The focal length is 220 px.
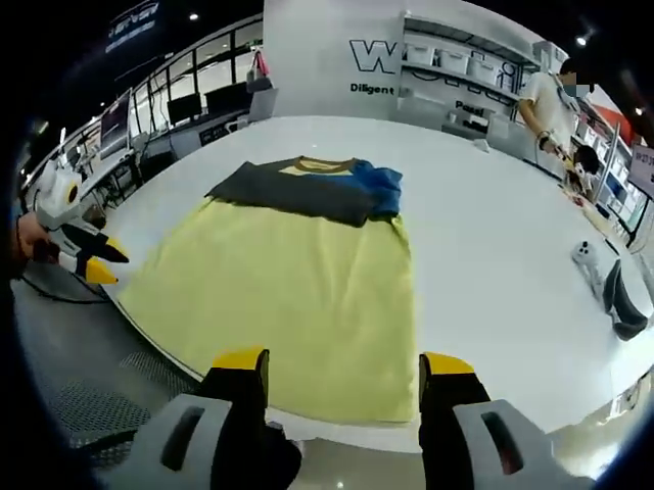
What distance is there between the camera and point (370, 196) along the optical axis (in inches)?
12.73

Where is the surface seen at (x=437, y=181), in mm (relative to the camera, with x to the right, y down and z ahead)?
(207, -157, 400)

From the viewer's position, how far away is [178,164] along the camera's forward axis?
1.785ft

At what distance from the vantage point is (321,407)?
0.130m

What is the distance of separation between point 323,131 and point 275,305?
705 millimetres

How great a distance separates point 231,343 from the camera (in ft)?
0.532

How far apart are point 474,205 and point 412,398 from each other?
0.353 m

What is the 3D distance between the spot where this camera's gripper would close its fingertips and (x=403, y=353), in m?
0.059

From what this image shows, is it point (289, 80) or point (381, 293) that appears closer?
point (381, 293)

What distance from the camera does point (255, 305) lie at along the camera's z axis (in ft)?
0.629

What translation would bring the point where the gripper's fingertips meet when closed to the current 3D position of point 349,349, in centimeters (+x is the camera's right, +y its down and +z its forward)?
(-0.2, 2.1, 3.7)

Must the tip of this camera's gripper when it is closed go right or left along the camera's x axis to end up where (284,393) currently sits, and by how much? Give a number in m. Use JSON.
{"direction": "left", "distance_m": 0.052}

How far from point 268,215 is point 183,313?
177mm

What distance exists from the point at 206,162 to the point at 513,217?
0.784m

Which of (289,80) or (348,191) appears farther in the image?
(289,80)

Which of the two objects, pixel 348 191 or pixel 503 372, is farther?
pixel 348 191

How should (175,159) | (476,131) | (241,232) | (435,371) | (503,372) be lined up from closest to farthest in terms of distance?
(435,371) < (503,372) < (241,232) < (476,131) < (175,159)

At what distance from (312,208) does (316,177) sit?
0.112 metres

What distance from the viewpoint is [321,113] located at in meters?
2.351

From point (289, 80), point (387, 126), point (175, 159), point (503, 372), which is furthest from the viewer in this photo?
point (289, 80)

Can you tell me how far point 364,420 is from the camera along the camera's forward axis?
4.84 inches

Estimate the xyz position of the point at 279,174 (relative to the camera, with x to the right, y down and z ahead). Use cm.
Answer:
(-11.6, -16.0, 39.1)

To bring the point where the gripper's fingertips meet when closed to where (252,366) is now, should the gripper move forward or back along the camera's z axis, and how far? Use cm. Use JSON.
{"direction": "back", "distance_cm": 4.7}

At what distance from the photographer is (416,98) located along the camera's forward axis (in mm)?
1501

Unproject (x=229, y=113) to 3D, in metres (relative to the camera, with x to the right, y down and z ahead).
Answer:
(-1.265, -1.644, 1.859)

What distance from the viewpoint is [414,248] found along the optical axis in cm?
25.2

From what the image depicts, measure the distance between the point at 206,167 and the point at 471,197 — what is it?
2.114ft
